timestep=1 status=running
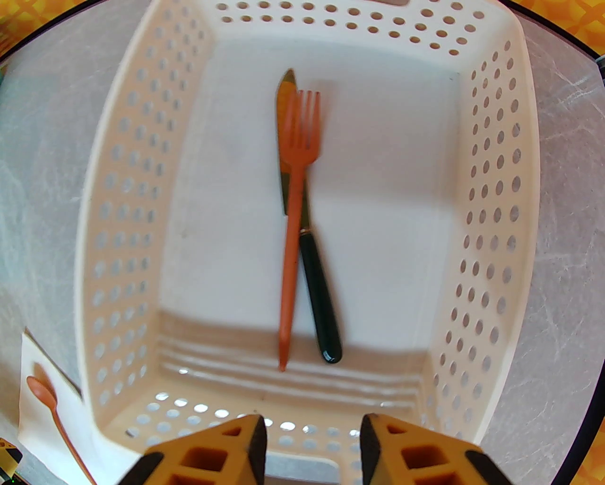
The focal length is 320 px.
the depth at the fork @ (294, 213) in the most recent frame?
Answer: 19.0 centimeters.
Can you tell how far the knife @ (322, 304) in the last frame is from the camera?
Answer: The camera is 19.3 centimeters from the knife @ (322, 304) in the last frame.
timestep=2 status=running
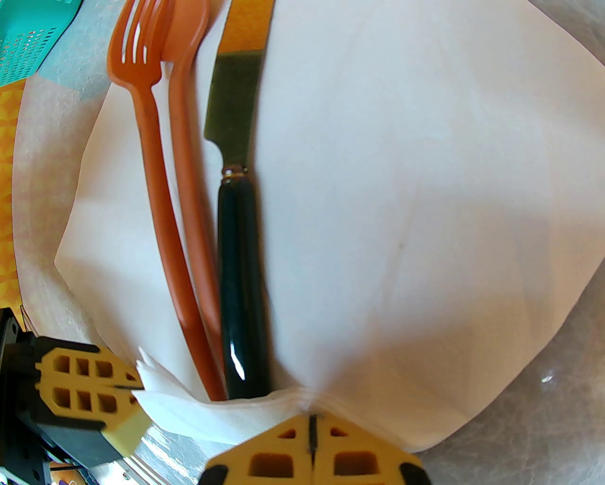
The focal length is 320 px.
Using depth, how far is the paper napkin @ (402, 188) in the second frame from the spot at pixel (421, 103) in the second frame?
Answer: Around 2.1 centimeters, point to point.
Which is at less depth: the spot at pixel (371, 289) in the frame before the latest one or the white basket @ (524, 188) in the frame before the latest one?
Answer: The white basket @ (524, 188) in the frame before the latest one is in front.
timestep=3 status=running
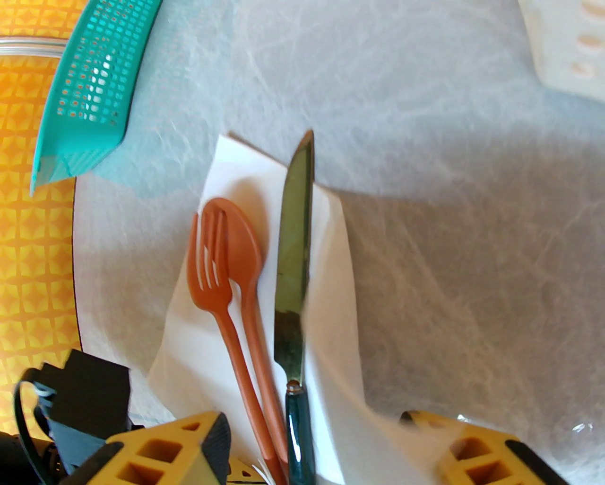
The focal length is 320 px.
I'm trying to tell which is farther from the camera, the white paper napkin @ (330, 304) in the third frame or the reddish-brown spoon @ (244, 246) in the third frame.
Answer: The reddish-brown spoon sits farther back.
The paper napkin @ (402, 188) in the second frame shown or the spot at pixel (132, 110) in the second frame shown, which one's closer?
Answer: The paper napkin @ (402, 188) in the second frame shown is closest.
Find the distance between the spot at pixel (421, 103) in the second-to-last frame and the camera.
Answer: Maybe 6.1 centimeters.
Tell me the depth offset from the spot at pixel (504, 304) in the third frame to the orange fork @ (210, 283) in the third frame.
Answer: 6.5 centimeters.
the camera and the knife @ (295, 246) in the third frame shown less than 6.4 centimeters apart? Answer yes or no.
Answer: no
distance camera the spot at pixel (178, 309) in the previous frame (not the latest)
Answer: Roughly 9.7 centimeters.
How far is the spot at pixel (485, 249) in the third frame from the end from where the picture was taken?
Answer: I'd say 14.8 centimeters.
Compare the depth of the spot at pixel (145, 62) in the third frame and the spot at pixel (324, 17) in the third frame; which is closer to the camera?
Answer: I'd say the spot at pixel (324, 17) in the third frame.
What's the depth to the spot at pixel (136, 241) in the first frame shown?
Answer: Roughly 16.9 centimeters from the viewpoint.
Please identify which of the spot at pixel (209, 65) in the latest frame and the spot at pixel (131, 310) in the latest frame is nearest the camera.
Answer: The spot at pixel (209, 65) in the latest frame, I think.
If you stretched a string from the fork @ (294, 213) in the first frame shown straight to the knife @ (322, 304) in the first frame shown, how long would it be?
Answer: About 5.7 centimeters apart.
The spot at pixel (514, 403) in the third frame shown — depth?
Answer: 8.3 centimeters from the camera.
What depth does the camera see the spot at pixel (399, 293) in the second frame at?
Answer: Close to 7.2 centimeters.
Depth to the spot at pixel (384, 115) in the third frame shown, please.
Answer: About 11.0 centimeters from the camera.
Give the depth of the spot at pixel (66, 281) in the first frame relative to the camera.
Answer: The camera is 20.7 centimeters from the spot at pixel (66, 281) in the first frame.
